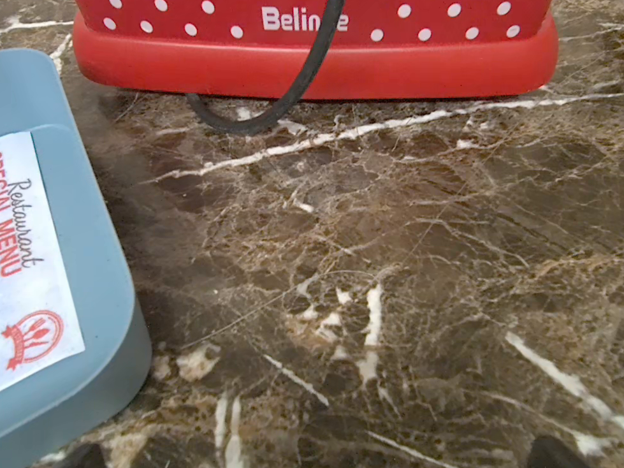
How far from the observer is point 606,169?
0.217m

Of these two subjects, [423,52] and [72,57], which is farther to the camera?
[72,57]

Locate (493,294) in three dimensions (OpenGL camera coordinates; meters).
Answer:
(0.077, -0.024, -0.182)

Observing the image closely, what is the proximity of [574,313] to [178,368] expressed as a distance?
161 mm

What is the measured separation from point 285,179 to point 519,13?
0.136 meters

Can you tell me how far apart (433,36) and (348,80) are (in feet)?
0.152

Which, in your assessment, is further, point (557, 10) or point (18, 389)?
point (557, 10)

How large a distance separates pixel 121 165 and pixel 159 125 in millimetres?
33

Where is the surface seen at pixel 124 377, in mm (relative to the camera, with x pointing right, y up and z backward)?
(-61, -43, -142)

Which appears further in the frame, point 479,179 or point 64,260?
point 479,179

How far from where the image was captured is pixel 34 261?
0.193 m

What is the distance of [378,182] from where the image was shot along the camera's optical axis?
8.56 inches

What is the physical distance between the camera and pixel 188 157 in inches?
9.07

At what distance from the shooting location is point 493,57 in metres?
0.217

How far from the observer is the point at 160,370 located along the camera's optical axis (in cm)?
16.8

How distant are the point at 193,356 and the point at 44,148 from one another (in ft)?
0.481

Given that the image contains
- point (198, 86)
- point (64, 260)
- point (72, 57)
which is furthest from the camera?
point (72, 57)

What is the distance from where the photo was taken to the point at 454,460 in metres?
0.149

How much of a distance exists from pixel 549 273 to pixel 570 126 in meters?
0.095

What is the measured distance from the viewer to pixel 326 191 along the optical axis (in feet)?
0.705

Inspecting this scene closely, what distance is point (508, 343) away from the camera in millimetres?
170

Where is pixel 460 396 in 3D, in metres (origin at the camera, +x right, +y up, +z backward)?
(0.055, -0.056, -0.160)

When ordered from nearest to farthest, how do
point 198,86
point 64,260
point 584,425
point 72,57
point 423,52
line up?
point 584,425 < point 64,260 < point 423,52 < point 198,86 < point 72,57
